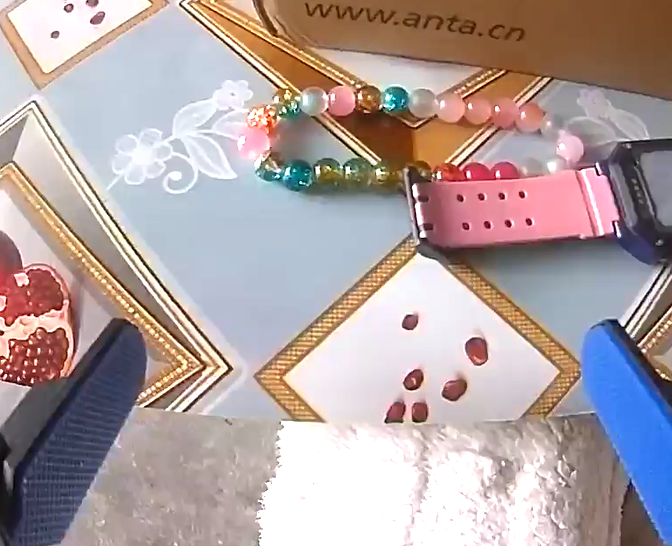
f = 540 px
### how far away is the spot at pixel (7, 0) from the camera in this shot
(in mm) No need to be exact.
The image puts the spot at pixel (7, 0) at a depth of 210 mm.

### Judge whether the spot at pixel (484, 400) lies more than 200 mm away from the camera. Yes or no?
No

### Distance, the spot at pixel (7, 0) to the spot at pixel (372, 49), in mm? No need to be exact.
The spot at pixel (372, 49) lies at a distance from the spot at pixel (7, 0) of about 189 mm.

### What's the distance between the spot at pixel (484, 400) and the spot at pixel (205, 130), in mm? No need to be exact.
In the real scene, the spot at pixel (484, 400) and the spot at pixel (205, 130) are separated by 126 mm, point to point.

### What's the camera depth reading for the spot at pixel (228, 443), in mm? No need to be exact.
The range from the camera to the spot at pixel (228, 443) is 631 mm.

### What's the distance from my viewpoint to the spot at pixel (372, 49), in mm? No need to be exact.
Along the camera's viewing axis, the spot at pixel (372, 49) is 188 mm out.

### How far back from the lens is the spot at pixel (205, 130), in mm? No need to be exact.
Looking through the camera, the spot at pixel (205, 130) is about 180 mm away.

